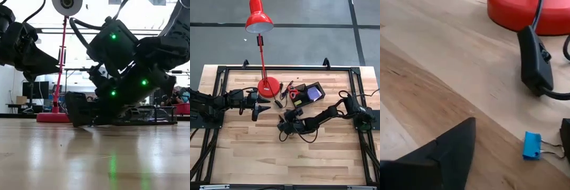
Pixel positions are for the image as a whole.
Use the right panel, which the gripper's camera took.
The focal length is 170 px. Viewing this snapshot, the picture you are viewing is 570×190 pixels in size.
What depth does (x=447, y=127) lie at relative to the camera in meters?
0.117

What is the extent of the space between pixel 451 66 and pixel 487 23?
0.284 ft

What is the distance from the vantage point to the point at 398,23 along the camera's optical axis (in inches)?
8.87

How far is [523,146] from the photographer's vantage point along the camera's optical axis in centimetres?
10.1

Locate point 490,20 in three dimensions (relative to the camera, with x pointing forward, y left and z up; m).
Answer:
(0.213, -0.020, 0.093)

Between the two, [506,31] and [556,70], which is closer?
[556,70]

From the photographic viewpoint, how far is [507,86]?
13.6 cm

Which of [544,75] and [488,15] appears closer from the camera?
[544,75]

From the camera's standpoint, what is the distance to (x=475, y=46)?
0.177 metres

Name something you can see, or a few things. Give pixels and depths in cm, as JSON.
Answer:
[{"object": "small blue binder clip", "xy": [532, 145], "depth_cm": 9.6}, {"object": "inline switch", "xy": [535, 60], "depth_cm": 11.2}]

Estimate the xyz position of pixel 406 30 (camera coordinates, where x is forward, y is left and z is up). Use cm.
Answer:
(21.2, 7.8, 7.5)

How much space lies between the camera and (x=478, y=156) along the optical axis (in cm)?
10.1

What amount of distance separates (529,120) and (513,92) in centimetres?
2.7

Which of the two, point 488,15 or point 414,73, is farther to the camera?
point 488,15

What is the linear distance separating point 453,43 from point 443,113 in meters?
0.088

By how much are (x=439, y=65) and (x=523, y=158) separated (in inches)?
4.28

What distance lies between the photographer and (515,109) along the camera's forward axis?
0.120m

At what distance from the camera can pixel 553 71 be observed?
0.142m
